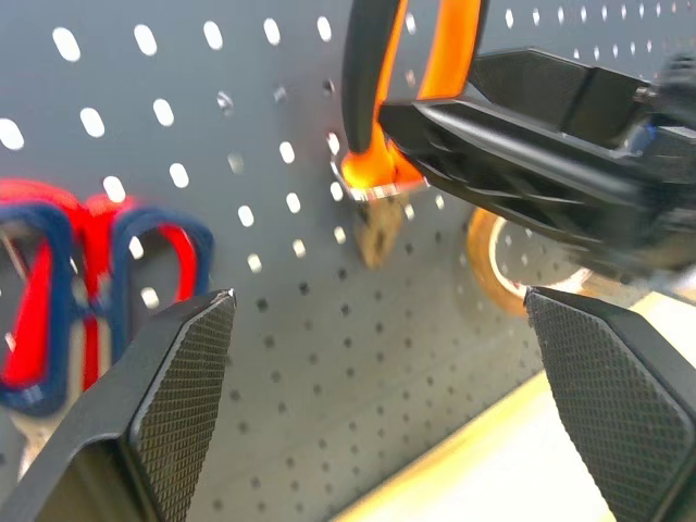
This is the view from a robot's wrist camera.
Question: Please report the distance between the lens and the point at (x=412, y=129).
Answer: The distance between the lens and the point at (x=412, y=129) is 12.2 cm.

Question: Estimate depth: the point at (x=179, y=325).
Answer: The estimated depth of the point at (x=179, y=325) from the camera is 7.7 cm.

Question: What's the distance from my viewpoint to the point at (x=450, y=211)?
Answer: The camera's distance to the point at (x=450, y=211) comes out to 25.4 cm.

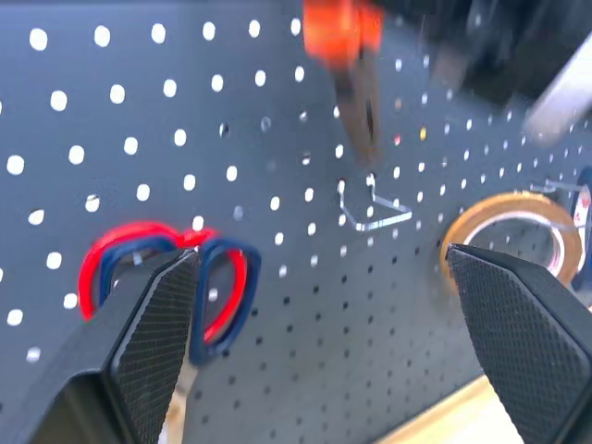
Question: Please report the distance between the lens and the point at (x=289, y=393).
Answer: The distance between the lens and the point at (x=289, y=393) is 27.5 cm.

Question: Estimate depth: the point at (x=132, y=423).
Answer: The estimated depth of the point at (x=132, y=423) from the camera is 6.2 cm.

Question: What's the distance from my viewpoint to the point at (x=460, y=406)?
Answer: The camera's distance to the point at (x=460, y=406) comes out to 36.7 cm.

